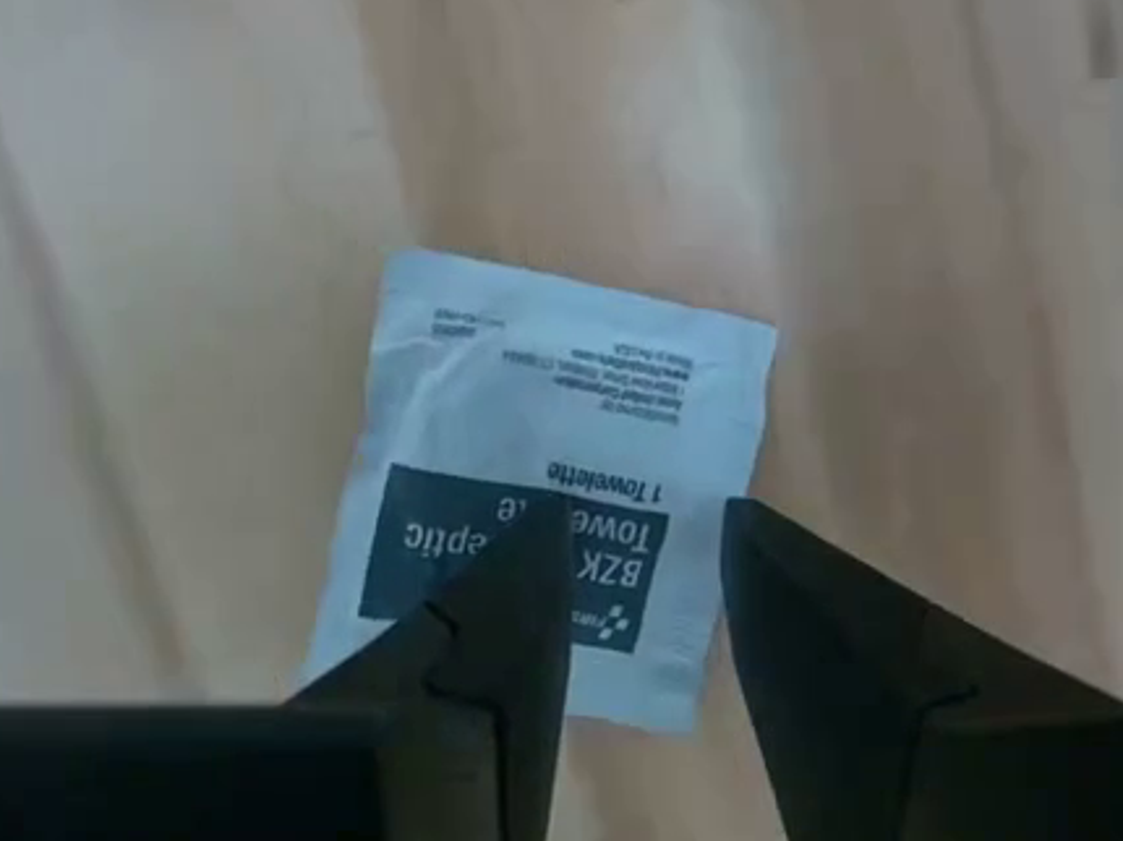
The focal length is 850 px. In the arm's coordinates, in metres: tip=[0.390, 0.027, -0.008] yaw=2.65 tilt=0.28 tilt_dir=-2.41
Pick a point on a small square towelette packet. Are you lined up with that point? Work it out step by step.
Small square towelette packet: pixel (573, 419)
Going straight down, the gripper lands at: (647, 528)
Error right in the image ≈ -0.010 m
Error up in the image ≈ 0.015 m
Image right, in the arm's axes = (cos(yaw), sin(yaw)) = (cos(2.65), sin(2.65)) = (-0.882, 0.472)
Image up, in the arm's axes = (-sin(yaw), cos(yaw)) = (-0.472, -0.882)
Move = error right · image right + error up · image up = -0.010 · (-0.882, 0.472) + 0.015 · (-0.472, -0.882) = (0.002, -0.018) m
Target = tip + move = (0.390, 0.027) + (0.002, -0.018) = (0.392, 0.009) m
Distance to move = √(0.002² + (-0.018)²) = 0.018 m
Lined up (within 0.02 m)? 0.018 < 0.02, so yes
